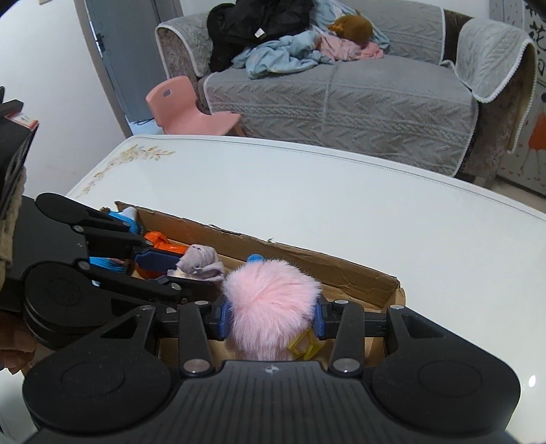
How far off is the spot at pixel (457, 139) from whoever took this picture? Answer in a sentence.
The distance from the camera to the spot at pixel (457, 139) is 548 millimeters.

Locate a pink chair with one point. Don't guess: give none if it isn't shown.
(188, 109)

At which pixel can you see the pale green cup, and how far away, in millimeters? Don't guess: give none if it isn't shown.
none

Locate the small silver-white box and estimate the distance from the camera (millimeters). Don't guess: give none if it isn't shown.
none

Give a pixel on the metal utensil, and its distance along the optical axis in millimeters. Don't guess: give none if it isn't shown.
none

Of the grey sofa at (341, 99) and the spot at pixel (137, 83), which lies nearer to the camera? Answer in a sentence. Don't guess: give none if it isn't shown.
Of the grey sofa at (341, 99) and the spot at pixel (137, 83), the one in front from the camera's view is the grey sofa at (341, 99).

